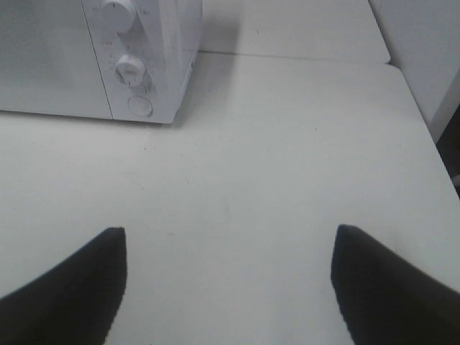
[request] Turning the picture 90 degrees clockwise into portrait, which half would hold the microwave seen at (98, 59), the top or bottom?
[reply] top
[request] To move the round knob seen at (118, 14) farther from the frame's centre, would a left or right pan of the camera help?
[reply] right
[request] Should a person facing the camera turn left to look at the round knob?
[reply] no
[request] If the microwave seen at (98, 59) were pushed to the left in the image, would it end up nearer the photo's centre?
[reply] no
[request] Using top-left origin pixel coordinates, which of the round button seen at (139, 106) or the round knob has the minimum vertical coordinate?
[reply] the round knob
